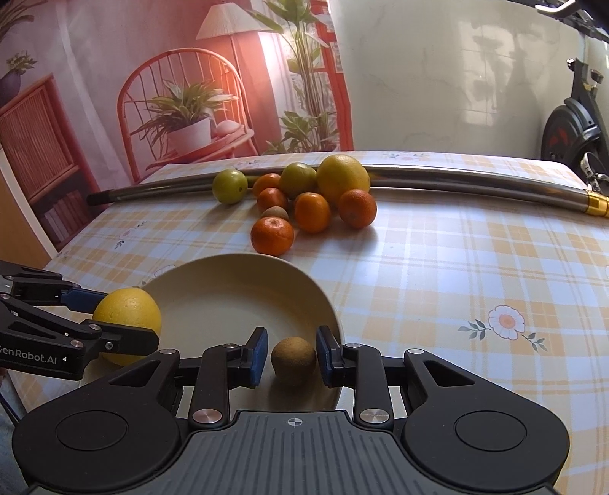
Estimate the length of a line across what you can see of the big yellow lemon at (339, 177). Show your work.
Physical size ≈ 5.3 cm
Edge pixels: (317, 186), (364, 167)
Size in pixels = √((364 - 317)² + (186 - 167)²) = 51 px
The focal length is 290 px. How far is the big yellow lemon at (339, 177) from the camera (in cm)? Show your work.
Depth = focal length × physical size / size in pixels = 290 × 5.3 / 51 = 30.1 cm
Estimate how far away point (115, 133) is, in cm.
60.7
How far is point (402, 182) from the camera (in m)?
0.302
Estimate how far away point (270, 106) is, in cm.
87.6
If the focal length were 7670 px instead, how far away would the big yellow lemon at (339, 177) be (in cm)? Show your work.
Depth = focal length × physical size / size in pixels = 7670 × 5.3 / 51 = 797.1 cm
